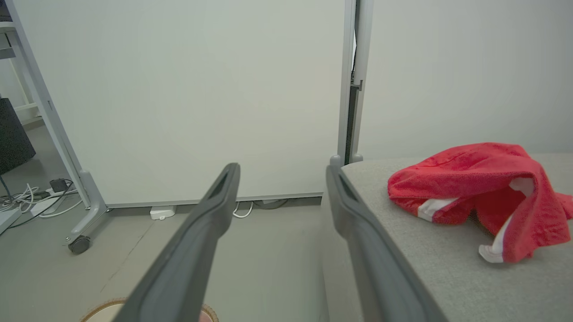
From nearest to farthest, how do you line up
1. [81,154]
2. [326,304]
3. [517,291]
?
1. [517,291]
2. [326,304]
3. [81,154]

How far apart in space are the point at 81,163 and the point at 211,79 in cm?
61.2

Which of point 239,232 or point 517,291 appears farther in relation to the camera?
point 239,232

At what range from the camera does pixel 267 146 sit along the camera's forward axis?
2.589 ft

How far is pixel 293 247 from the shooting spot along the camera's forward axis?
0.74m

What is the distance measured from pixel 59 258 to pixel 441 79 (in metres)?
1.45

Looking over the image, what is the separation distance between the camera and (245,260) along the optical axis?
707mm

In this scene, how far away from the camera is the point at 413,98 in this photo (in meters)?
0.72

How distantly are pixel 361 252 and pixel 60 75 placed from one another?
0.99 metres

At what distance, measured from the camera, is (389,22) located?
0.62 metres

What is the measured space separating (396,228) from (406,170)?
0.313 feet

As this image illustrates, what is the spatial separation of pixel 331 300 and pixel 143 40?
82.5 centimetres

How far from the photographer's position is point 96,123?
732 millimetres

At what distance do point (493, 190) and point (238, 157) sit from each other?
0.69 m

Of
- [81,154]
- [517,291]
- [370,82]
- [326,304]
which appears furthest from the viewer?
[81,154]

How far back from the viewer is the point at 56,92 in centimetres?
68.2

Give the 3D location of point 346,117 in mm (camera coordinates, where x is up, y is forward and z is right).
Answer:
(145, 750, 211)

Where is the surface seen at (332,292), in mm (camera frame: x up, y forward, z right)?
(-237, 383, 85)

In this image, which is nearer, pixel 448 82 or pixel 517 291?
pixel 517 291

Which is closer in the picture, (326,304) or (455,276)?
(455,276)

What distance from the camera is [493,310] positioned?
20.1 centimetres

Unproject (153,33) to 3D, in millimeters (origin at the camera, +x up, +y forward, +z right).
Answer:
(367, 620, -380)

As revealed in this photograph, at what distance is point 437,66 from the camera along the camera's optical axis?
67.4 cm
